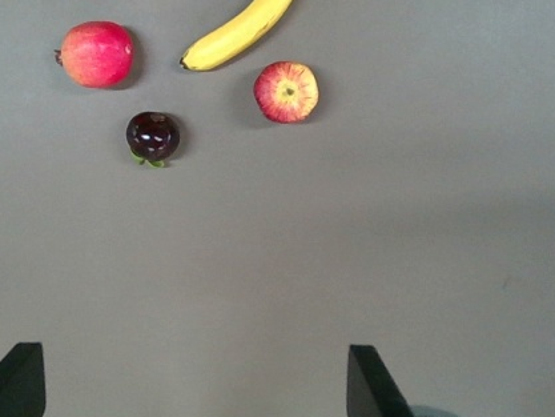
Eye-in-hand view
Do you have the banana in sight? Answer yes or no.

Yes

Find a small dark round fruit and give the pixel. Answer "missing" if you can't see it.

(x=152, y=136)

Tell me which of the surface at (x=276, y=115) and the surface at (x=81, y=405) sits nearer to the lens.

The surface at (x=276, y=115)

